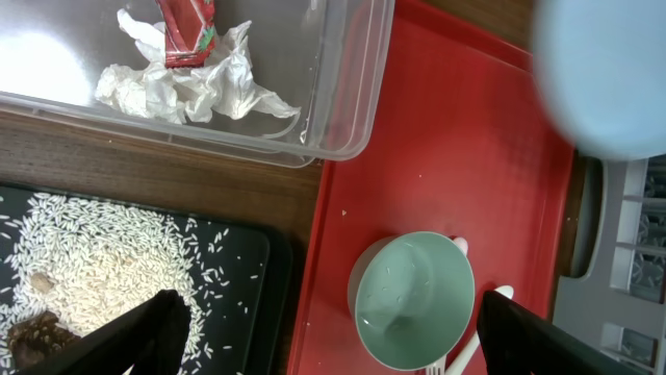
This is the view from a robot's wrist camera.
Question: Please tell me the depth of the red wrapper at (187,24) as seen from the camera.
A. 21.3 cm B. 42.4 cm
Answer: A. 21.3 cm

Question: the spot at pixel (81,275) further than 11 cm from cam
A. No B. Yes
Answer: B. Yes

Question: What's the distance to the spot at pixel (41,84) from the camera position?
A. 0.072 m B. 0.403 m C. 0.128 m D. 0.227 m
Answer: D. 0.227 m

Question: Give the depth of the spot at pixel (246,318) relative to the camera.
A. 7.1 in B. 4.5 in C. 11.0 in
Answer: C. 11.0 in

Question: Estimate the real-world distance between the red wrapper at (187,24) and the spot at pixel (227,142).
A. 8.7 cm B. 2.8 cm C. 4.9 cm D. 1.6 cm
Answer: A. 8.7 cm

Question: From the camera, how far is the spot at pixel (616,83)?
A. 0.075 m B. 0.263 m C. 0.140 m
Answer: B. 0.263 m

